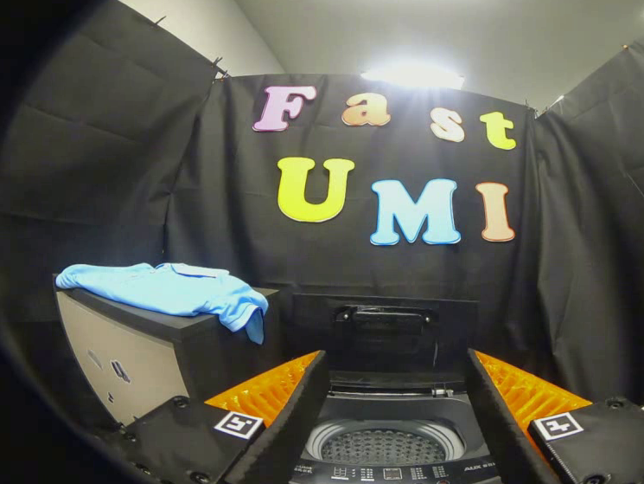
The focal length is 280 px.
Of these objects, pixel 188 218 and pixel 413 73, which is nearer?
pixel 188 218

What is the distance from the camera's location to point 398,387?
1.494 feet

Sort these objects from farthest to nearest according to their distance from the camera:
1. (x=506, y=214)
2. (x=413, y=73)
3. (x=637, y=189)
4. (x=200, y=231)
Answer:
(x=413, y=73) > (x=200, y=231) > (x=506, y=214) > (x=637, y=189)

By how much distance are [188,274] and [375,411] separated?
0.434m

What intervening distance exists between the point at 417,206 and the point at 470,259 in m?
0.324

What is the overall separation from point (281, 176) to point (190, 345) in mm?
1030

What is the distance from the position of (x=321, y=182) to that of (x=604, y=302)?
3.984 ft

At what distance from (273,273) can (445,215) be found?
73.8cm

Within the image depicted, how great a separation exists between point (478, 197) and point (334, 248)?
641 mm

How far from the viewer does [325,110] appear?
1.213m

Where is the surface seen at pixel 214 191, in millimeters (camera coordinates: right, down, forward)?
(-487, -244, 1178)

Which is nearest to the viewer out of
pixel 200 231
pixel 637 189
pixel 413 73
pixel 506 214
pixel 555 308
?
pixel 637 189

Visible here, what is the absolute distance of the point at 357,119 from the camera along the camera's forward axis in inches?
46.57

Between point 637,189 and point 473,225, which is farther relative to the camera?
point 473,225

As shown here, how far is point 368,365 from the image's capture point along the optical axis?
492 mm

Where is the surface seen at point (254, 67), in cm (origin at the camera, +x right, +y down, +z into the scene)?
(-65.2, -149.9, 176.8)

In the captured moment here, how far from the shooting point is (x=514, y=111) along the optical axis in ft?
3.513

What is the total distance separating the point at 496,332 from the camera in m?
0.939

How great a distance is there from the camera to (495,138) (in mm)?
1066

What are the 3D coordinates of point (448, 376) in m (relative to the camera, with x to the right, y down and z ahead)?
(0.220, 0.296, 0.441)

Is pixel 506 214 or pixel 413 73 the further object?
pixel 413 73

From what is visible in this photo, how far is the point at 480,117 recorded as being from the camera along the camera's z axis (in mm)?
1097

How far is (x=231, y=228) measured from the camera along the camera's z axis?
118.3 cm
